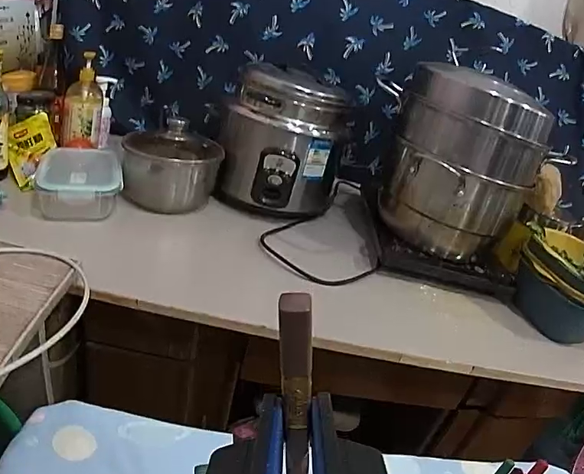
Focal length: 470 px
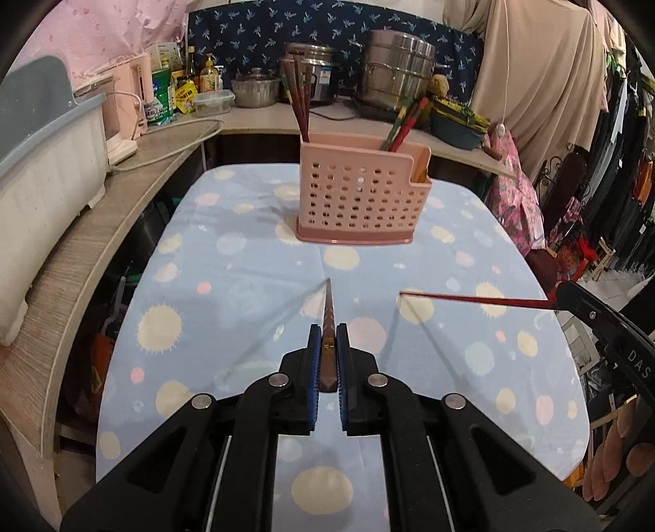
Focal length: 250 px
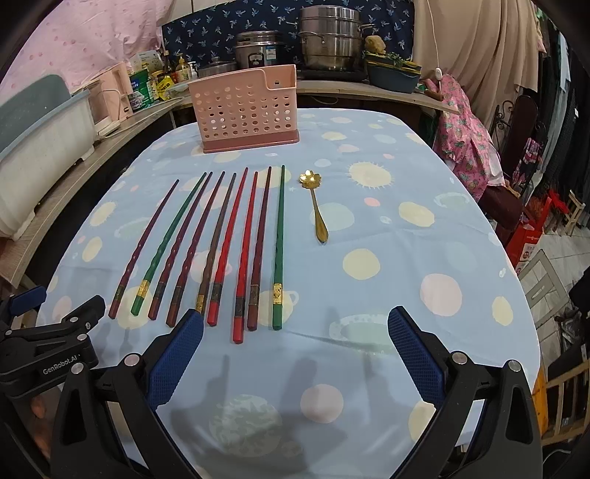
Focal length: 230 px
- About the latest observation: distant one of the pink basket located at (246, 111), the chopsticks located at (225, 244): The pink basket
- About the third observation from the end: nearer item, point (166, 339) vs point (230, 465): Point (230, 465)
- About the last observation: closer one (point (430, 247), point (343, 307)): Point (343, 307)
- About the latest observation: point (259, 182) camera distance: 30.5 cm
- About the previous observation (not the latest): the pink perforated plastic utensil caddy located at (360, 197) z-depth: 31.7 cm
